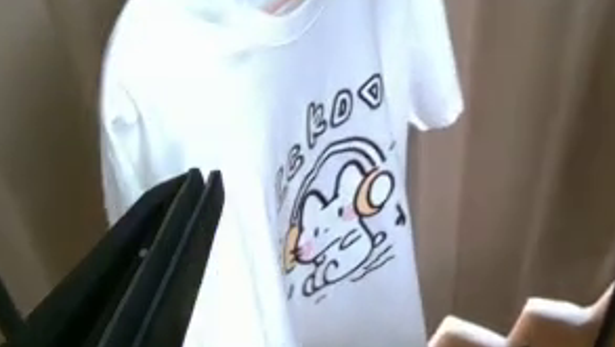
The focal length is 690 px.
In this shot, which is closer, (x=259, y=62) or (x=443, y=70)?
(x=259, y=62)

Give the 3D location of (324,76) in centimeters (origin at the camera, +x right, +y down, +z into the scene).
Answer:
(1.8, -8.1, 59.1)

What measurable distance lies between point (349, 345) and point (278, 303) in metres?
0.323

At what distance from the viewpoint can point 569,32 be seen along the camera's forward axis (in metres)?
0.909

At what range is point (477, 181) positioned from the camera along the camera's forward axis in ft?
3.727

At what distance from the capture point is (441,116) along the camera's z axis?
0.817 metres

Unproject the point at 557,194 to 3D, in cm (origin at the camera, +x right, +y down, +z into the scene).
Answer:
(44.6, 3.6, 116.4)

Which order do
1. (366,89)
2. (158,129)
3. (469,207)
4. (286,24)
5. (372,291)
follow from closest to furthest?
(158,129) → (286,24) → (366,89) → (372,291) → (469,207)

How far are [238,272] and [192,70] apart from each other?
15.9 centimetres

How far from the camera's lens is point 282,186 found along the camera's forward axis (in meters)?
0.588

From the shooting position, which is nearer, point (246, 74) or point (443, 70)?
point (246, 74)

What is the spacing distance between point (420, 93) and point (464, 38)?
0.626ft

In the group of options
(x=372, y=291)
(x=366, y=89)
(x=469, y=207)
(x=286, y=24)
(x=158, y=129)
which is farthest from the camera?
(x=469, y=207)

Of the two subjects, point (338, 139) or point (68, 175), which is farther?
point (68, 175)

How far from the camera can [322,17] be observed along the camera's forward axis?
55.5 centimetres

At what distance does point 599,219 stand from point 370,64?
2.590 ft

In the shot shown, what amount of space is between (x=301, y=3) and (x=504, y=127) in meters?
0.609

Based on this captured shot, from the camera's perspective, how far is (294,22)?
0.522m

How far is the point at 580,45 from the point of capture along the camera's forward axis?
93.8 centimetres

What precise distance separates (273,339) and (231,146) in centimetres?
18.0

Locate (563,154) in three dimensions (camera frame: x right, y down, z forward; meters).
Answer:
(0.432, -0.033, 1.104)

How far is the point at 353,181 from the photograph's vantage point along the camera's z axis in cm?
69.3

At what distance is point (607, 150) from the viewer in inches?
43.79
